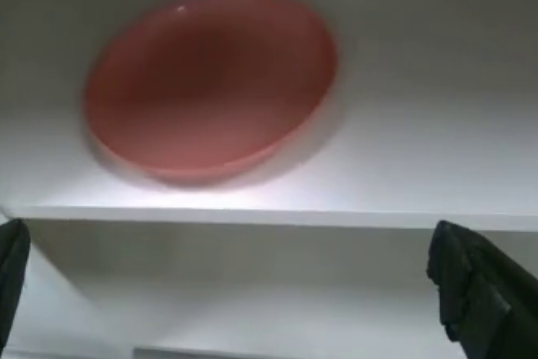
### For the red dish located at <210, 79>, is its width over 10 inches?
No.

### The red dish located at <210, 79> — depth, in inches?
12.9

